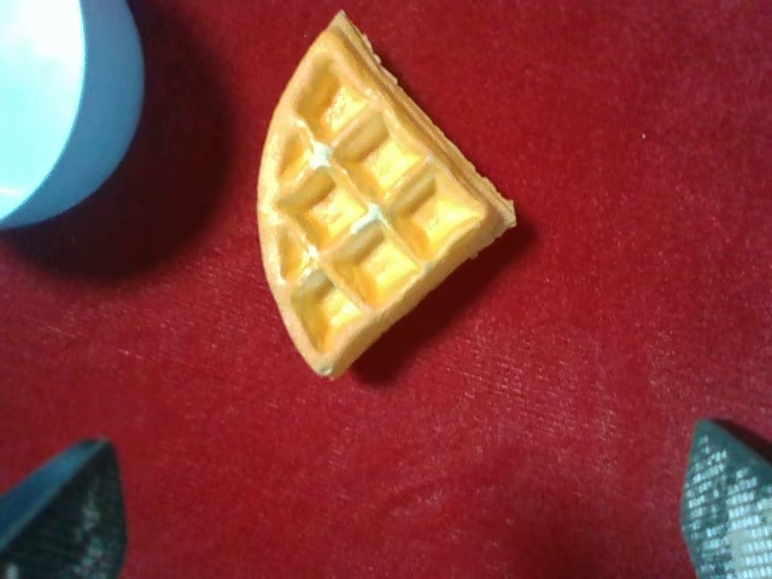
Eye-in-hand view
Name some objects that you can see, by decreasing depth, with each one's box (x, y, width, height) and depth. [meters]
1. yellow waffle piece: [258, 12, 257, 366], 0.221 m
2. light blue cup: [0, 0, 144, 228], 0.213 m

